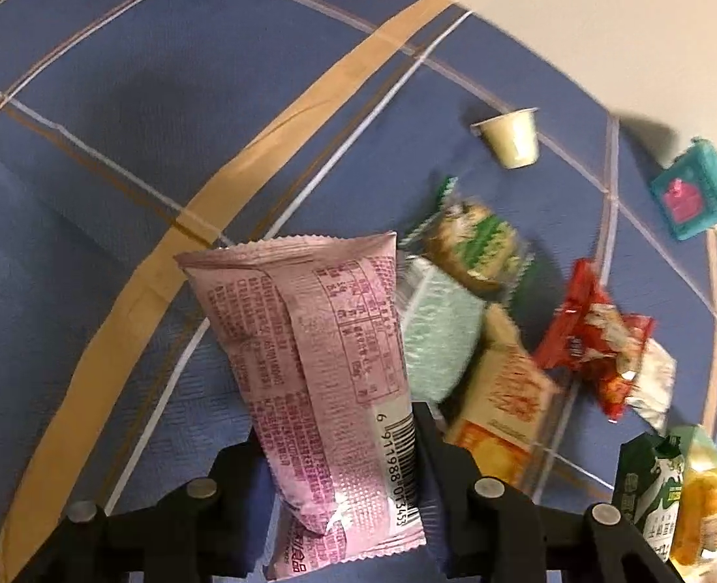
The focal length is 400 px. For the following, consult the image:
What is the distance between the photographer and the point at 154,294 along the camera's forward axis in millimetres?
168

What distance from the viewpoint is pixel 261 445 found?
0.089m

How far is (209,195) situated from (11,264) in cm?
11.6

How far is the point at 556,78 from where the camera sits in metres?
0.342

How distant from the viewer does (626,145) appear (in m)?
0.343

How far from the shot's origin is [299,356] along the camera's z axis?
0.293 feet

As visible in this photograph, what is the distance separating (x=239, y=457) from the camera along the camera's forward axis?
86mm

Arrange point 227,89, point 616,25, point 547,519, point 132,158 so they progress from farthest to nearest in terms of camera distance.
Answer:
point 616,25 → point 227,89 → point 132,158 → point 547,519

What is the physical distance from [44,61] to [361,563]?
382 millimetres

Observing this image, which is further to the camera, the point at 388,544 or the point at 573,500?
the point at 573,500

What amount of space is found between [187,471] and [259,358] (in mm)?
99

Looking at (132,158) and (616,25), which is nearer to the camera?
(132,158)

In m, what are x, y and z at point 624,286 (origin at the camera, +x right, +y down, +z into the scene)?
(0.205, -0.006, 0.260)

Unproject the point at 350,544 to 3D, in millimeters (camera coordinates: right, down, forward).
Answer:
(-2, 67, 91)

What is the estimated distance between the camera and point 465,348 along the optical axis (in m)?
0.177

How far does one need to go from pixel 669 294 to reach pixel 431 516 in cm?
33.4

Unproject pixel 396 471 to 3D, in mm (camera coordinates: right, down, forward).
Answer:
(10, 44, 93)

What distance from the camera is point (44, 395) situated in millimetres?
137

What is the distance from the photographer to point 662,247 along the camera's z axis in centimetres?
30.0

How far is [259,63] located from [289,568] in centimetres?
27.6

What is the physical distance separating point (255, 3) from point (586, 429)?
396 millimetres

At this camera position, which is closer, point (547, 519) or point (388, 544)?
point (547, 519)

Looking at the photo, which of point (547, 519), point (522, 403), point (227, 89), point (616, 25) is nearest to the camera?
point (547, 519)
